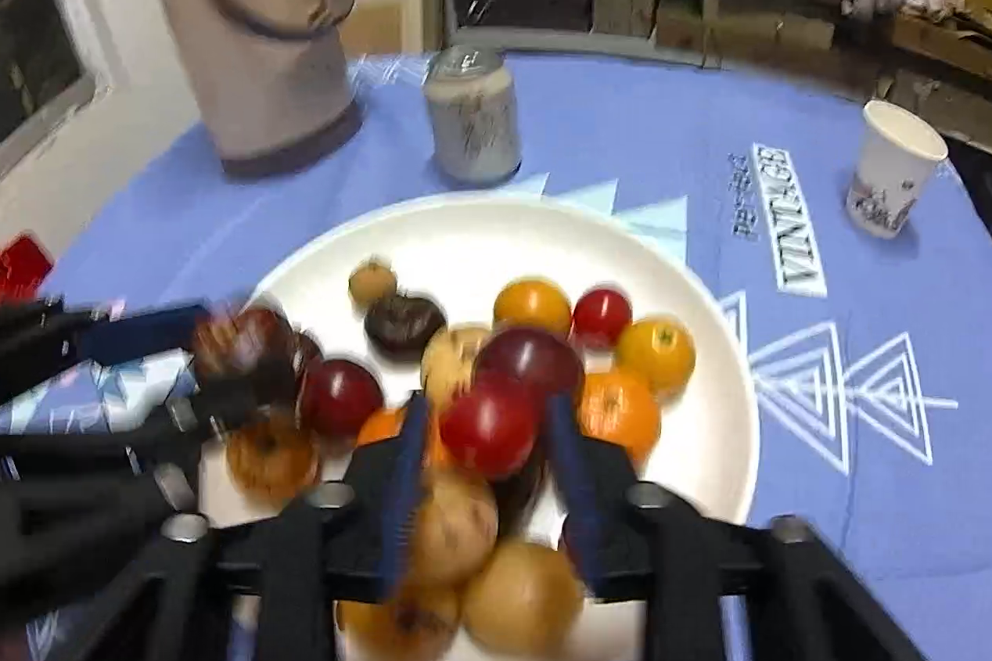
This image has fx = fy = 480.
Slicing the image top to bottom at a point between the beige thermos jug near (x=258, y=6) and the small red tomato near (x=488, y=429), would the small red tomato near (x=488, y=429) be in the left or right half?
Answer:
right
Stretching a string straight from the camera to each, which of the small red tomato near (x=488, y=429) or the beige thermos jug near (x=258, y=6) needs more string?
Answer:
the beige thermos jug
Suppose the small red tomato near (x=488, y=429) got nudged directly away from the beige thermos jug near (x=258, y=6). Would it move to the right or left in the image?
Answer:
right
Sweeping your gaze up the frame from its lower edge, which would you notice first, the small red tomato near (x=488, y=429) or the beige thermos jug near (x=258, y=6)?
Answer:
the small red tomato
